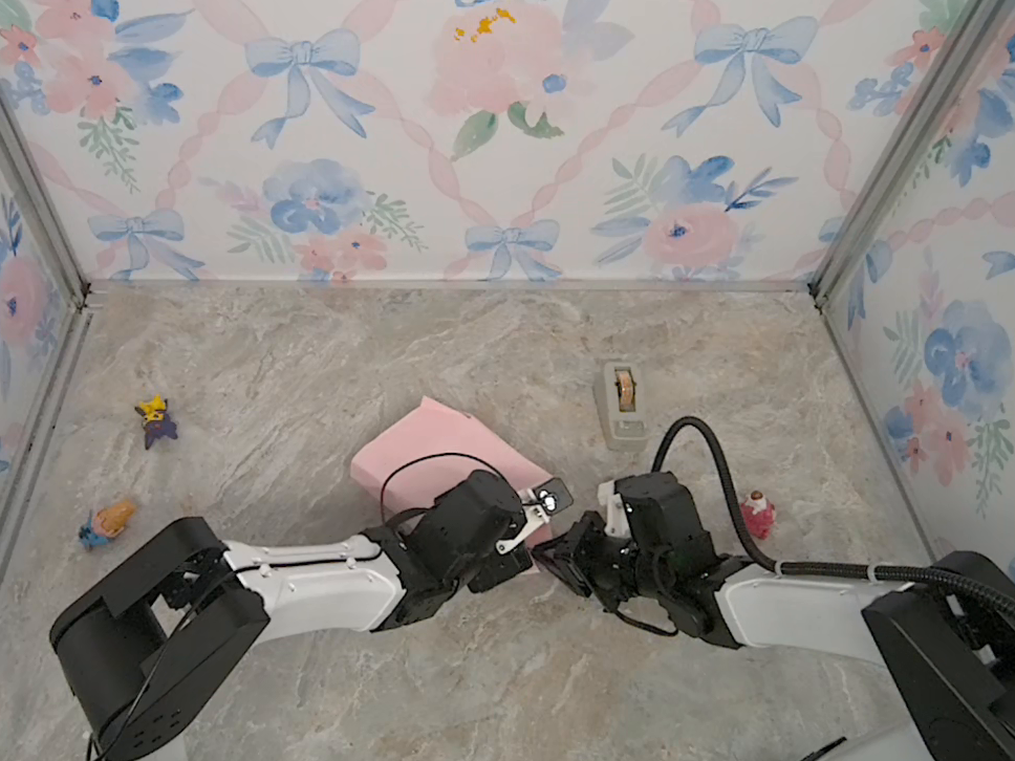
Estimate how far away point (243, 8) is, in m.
0.950
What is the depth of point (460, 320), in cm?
121.2
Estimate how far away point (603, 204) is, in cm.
117.7
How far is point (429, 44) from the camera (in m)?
0.989
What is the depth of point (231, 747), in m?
0.813
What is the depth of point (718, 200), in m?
1.173
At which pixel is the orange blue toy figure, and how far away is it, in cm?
(107, 523), 94.5 cm
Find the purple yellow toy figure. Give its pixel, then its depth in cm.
(156, 422), 104.4 cm
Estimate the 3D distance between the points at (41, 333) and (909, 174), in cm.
128.0
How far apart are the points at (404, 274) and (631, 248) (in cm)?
36.4
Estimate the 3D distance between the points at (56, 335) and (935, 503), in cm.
128.8
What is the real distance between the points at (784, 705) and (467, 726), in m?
0.345
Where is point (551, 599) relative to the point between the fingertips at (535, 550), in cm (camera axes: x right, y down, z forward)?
1.7, 5.4, -1.1
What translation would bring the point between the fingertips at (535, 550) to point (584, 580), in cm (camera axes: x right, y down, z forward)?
3.7, 1.0, -9.3
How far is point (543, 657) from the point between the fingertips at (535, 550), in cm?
12.0
